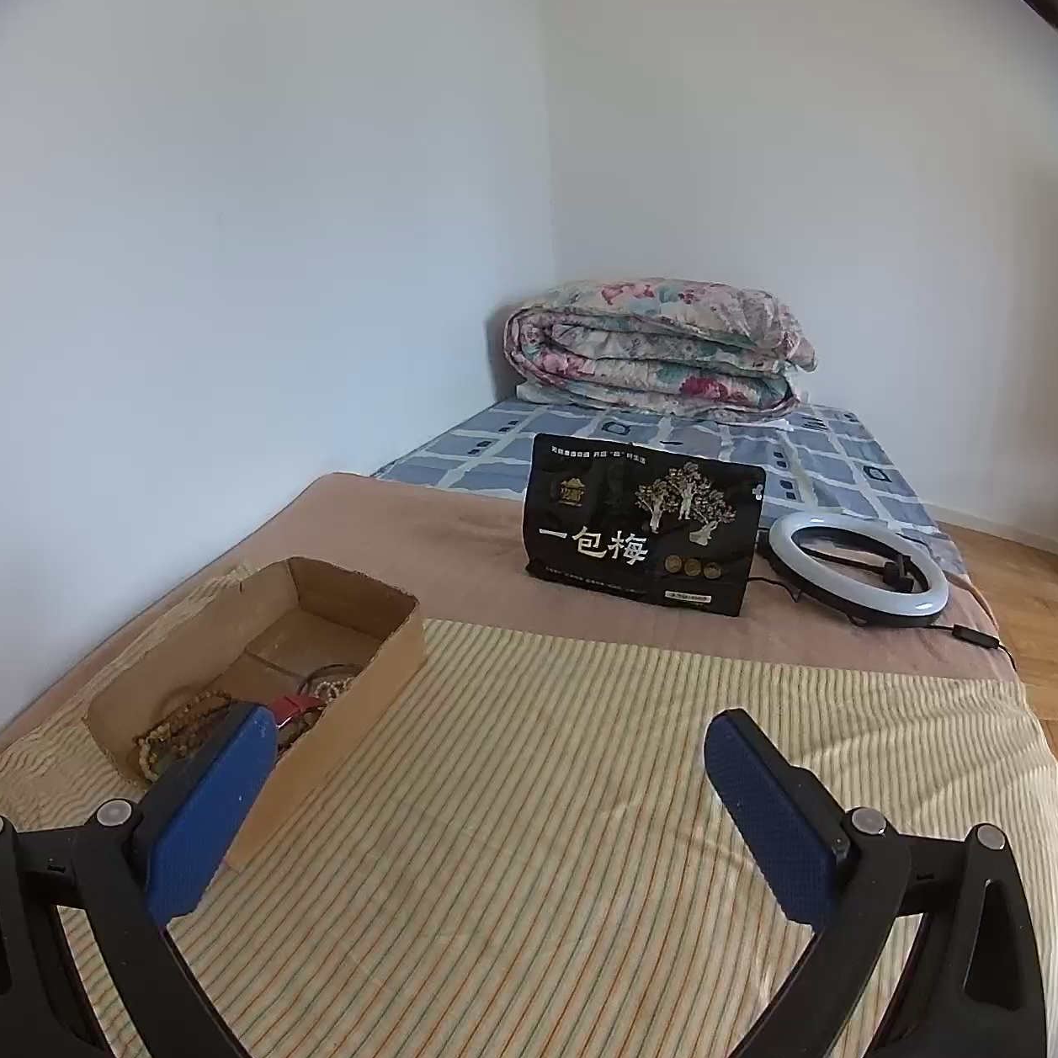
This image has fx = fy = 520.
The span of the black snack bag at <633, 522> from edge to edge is 148 mm.
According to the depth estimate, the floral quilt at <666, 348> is 1081 mm from the camera.
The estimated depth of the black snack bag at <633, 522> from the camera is 491 mm.
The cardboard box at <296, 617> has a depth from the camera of 485 mm.
